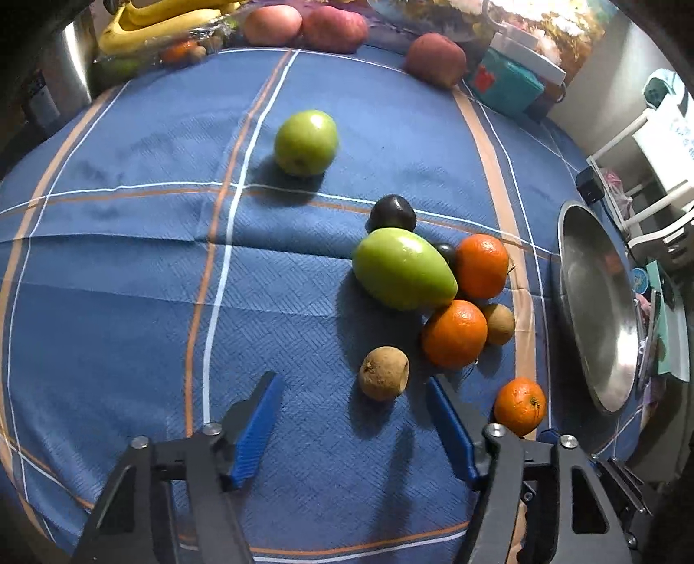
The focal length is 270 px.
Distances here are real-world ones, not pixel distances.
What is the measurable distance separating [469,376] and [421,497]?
0.260ft

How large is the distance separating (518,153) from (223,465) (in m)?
0.371

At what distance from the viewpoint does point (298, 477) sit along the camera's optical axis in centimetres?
11.1

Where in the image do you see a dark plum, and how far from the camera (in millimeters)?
[392,213], 143 millimeters

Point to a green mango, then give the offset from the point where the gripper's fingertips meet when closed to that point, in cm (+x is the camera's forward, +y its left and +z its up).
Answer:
[403, 269], offset (-1.3, -2.4, 5.1)

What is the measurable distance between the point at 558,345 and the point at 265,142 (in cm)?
27.9

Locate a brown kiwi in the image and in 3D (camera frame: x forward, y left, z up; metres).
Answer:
[384,372], at (0.115, -0.015, -0.030)

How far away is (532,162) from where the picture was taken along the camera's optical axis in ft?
0.793

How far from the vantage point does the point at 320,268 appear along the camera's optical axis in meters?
0.141

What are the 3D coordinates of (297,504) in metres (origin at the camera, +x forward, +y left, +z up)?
(0.106, 0.027, -0.101)

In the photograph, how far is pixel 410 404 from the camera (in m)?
0.134

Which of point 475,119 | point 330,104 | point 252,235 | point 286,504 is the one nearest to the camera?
point 286,504

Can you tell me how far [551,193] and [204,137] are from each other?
1.186ft

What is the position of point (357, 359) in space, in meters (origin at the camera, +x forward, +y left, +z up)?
(0.134, -0.003, -0.027)

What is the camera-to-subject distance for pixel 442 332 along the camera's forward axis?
123 mm

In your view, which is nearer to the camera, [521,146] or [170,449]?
[170,449]

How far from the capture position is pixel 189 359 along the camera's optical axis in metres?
0.113

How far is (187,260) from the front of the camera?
12.3cm

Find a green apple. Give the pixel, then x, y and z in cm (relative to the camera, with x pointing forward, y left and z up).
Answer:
(306,142), at (12.4, 2.5, 8.8)

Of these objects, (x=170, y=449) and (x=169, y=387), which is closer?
(x=170, y=449)

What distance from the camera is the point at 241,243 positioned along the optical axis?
13.3 centimetres
